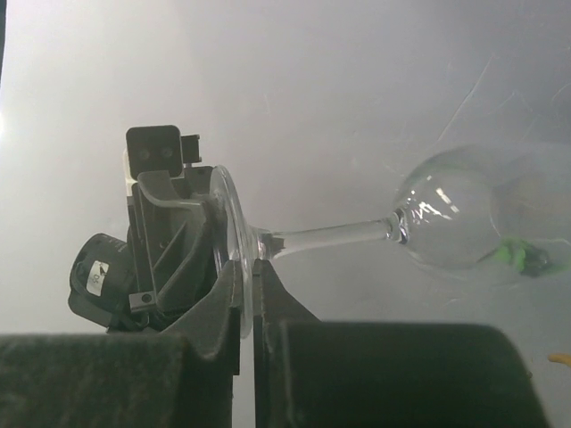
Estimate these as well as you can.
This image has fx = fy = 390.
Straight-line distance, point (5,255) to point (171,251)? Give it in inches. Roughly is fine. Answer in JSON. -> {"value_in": 24}
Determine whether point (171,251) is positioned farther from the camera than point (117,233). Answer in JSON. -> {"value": false}
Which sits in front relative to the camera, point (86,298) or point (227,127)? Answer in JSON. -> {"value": "point (86,298)"}
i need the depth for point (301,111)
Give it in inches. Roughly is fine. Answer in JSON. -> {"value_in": 19}
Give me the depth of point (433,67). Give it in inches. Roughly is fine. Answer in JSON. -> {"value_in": 18}
